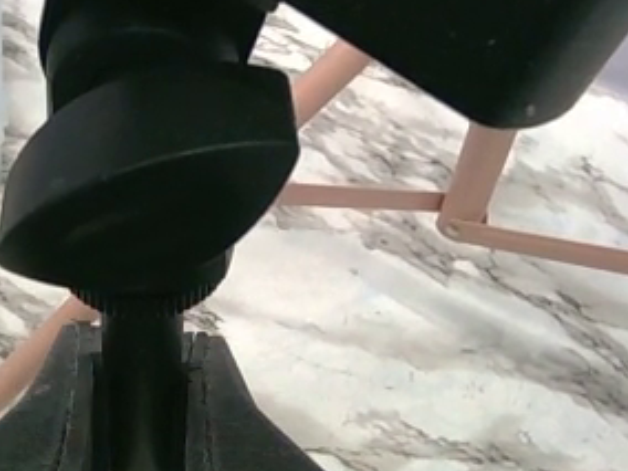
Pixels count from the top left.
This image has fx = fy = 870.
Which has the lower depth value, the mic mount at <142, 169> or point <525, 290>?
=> mic mount at <142, 169>
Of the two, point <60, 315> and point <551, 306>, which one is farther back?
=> point <551, 306>
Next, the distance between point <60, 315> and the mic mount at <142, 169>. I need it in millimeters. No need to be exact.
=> 230
